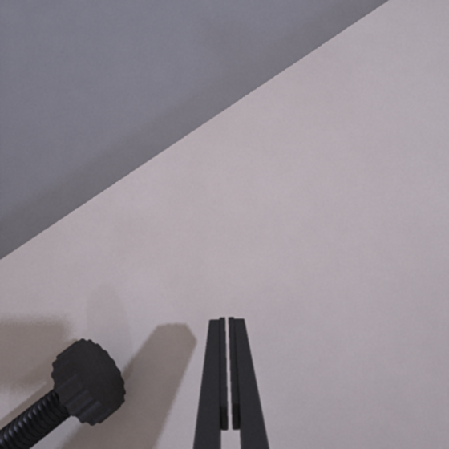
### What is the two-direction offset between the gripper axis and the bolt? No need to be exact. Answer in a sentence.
Aligning the claw with the bolt in the gripper frame takes 6 cm left and 2 cm down.

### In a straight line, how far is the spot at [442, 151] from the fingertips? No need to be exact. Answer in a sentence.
The spot at [442, 151] is located 17 cm from the end effector's fingertips.

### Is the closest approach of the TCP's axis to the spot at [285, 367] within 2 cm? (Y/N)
N.

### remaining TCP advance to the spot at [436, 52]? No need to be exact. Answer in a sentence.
Projected onto the approach axis, the distance from the fingertips to the spot at [436, 52] comes to 15 cm.

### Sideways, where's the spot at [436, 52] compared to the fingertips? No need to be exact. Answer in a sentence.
The side-to-side move that centers the gripper on the spot at [436, 52] is 15 cm right.

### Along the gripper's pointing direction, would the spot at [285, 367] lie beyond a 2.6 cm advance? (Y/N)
N.

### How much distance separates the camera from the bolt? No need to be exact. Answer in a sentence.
Relative to the camera, the bolt sits at a depth of 12 cm.

